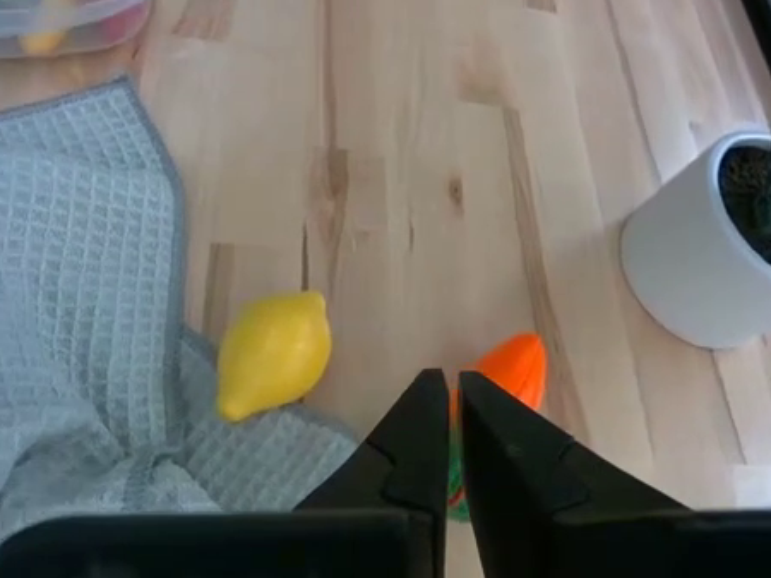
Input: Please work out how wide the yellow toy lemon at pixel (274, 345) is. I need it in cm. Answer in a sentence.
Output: The real width of the yellow toy lemon at pixel (274, 345) is roughly 4.5 centimeters.
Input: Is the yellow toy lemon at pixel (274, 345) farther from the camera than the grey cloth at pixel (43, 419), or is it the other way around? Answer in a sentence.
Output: Between the grey cloth at pixel (43, 419) and the yellow toy lemon at pixel (274, 345), the one that lies farther from the camera is the yellow toy lemon.
